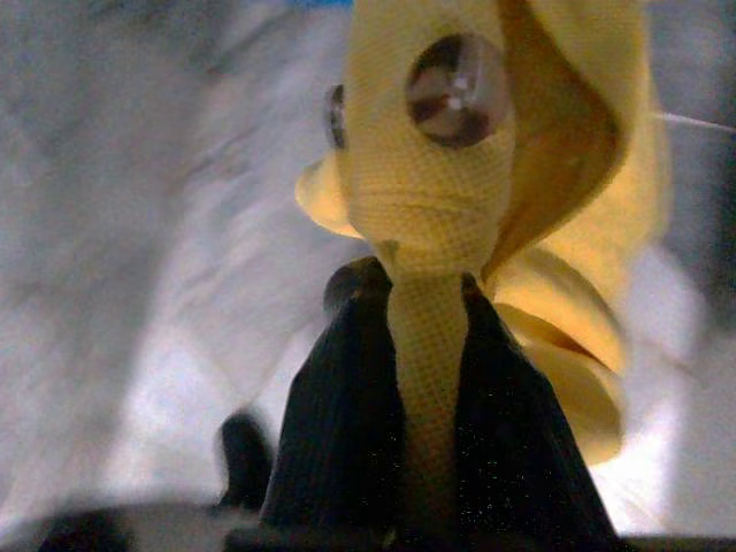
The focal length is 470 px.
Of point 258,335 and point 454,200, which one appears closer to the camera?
point 454,200

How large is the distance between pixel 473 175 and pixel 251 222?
0.657 meters

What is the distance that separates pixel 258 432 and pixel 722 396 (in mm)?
583

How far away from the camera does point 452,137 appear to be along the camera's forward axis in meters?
0.060

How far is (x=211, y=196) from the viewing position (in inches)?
27.97

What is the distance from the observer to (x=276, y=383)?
2.135 feet

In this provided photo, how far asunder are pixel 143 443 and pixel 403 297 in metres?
0.745

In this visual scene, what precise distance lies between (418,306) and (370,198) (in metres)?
0.016

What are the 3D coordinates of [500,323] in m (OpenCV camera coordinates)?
(0.019, 0.007, 0.065)

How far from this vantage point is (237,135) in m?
0.714

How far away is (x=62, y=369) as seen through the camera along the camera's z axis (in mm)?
727

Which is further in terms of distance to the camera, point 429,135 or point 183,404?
point 183,404

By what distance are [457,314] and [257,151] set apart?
27.12 inches

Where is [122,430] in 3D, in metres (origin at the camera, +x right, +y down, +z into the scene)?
(-0.364, 0.236, 0.691)

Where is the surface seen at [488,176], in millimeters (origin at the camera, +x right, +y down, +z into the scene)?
(16, -13, 62)

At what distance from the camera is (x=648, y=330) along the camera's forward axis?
572mm

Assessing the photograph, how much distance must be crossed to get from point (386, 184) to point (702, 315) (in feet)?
2.110

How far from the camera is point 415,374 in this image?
61 millimetres

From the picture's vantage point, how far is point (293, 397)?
6.2 cm

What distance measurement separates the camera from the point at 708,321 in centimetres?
55.9
